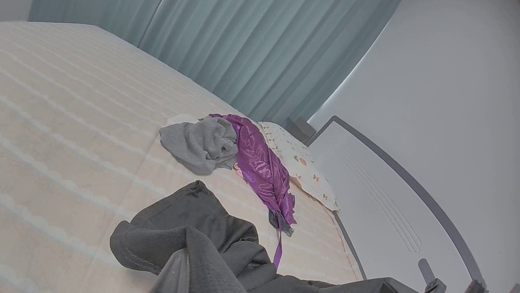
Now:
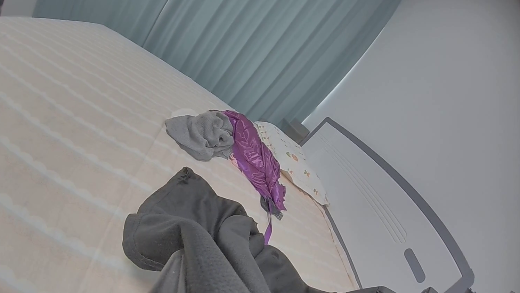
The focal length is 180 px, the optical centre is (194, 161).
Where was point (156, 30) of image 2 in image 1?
[152, 30]
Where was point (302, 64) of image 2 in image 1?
[306, 60]
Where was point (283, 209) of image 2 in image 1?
[293, 223]
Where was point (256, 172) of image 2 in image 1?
[263, 184]
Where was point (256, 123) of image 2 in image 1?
[260, 124]
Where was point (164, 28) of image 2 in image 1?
[160, 27]
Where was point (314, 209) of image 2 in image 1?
[324, 217]
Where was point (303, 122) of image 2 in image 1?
[309, 121]
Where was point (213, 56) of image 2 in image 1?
[212, 55]
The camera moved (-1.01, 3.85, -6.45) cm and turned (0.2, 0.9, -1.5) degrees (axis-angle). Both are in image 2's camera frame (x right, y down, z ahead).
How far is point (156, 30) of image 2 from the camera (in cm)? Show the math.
Same point in image 1: (152, 30)
Lens distortion: too large to triangulate
Depth by eye ≈ 138.7 cm
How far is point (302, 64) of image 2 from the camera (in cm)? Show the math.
Same point in image 1: (306, 60)
Lens distortion: too large to triangulate
Depth by eye ≈ 136.6 cm
